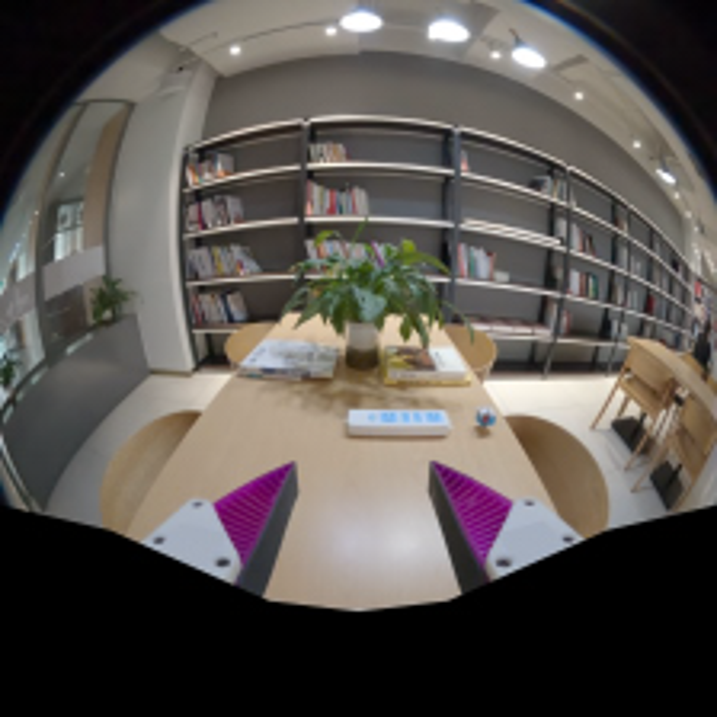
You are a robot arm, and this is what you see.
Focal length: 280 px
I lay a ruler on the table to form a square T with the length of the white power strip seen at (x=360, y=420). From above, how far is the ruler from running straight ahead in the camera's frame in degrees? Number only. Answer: 3
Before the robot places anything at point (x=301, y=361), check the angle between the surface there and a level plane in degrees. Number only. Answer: 1
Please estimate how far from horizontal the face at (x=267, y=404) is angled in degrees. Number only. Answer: 0
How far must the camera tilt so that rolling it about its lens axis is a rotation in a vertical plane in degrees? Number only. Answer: 26
